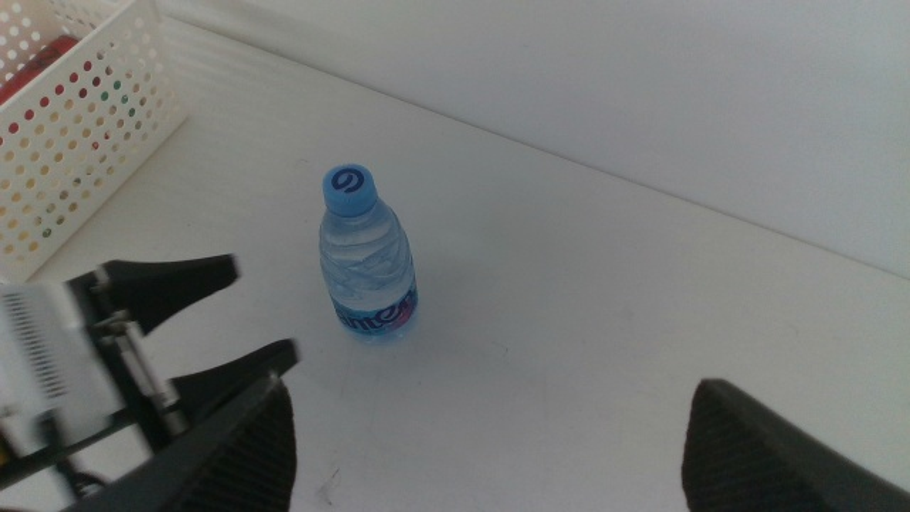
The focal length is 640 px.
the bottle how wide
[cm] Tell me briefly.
From the image, the width of the bottle is estimated at 6.1 centimeters.
